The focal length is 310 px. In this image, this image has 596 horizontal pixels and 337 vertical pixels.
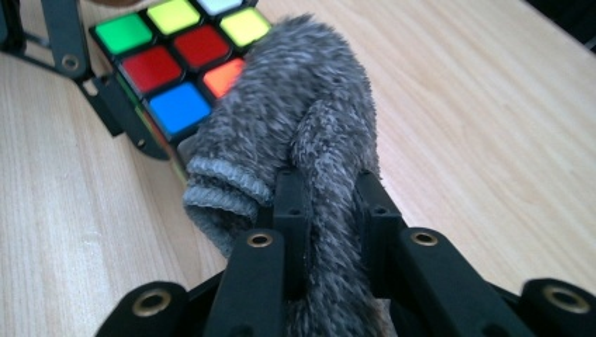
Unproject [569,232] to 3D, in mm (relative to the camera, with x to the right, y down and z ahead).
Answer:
(195, 46, 217)

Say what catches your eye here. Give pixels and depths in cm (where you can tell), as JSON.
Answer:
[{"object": "grey fuzzy cloth", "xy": [309, 106]}, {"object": "cube", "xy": [175, 56], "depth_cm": 12.7}]

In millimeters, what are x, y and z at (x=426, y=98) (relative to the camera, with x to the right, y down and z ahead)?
(112, -60, 265)

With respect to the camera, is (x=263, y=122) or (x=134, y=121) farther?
(x=134, y=121)

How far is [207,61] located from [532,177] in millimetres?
253

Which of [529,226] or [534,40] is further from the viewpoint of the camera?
[534,40]

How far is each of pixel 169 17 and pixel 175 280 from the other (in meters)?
0.13

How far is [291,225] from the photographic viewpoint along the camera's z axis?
7.3 centimetres

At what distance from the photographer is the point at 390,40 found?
301 millimetres

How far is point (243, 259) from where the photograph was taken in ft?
0.20

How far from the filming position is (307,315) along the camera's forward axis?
0.07 metres

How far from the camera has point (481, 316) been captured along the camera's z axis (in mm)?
47

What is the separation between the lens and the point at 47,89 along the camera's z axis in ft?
0.68

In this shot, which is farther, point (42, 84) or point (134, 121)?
point (42, 84)

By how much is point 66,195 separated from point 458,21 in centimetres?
40.0

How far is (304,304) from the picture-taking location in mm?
75

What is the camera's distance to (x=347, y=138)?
0.10 m

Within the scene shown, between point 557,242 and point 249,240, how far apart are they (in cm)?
24.1
